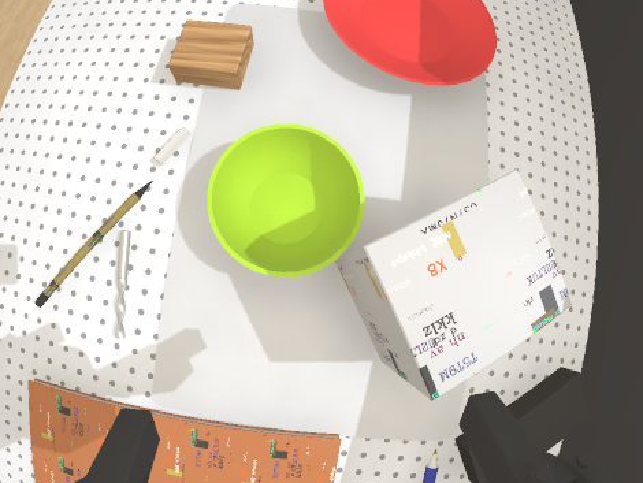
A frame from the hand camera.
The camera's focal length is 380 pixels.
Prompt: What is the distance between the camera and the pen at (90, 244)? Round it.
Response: 24 cm

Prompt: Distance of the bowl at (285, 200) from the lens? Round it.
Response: 25 cm

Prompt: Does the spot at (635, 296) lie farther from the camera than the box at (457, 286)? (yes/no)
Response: Yes

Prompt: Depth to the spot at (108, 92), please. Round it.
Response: 26 cm

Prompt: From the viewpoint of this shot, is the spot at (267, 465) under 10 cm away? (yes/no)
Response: No

